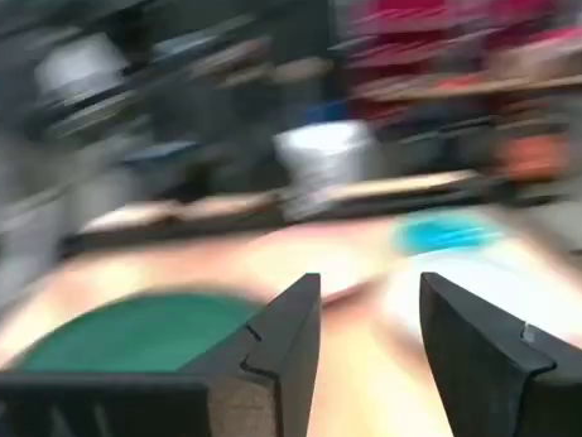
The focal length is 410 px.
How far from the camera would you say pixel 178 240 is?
0.708m

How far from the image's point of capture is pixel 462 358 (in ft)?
0.249

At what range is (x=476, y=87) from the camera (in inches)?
118.46

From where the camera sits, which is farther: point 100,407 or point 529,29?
point 529,29

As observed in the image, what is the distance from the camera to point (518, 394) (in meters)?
0.057

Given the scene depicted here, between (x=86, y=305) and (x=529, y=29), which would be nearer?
(x=86, y=305)

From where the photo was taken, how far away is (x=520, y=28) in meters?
3.299

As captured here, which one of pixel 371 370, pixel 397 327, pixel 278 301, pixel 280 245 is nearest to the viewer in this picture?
pixel 278 301

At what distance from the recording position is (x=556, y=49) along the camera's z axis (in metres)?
2.862

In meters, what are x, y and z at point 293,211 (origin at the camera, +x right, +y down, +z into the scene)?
(0.006, -0.012, 0.695)

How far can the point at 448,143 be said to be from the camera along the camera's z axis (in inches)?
116.06

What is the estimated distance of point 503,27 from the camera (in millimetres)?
3345

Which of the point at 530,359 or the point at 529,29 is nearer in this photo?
the point at 530,359

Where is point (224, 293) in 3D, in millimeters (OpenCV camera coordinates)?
(-79, 90, 498)

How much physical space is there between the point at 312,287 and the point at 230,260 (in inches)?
21.15

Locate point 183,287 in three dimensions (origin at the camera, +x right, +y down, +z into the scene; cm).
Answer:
(-14.3, 9.3, 56.5)

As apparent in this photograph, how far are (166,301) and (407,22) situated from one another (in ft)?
12.588

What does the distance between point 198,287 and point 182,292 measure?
49mm

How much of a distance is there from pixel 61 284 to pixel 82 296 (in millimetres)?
62

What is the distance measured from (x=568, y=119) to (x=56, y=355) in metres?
3.608

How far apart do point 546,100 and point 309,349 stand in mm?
3697

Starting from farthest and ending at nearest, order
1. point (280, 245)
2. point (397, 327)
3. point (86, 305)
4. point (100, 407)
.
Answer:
point (280, 245) > point (86, 305) > point (397, 327) > point (100, 407)

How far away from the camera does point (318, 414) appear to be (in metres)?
0.347
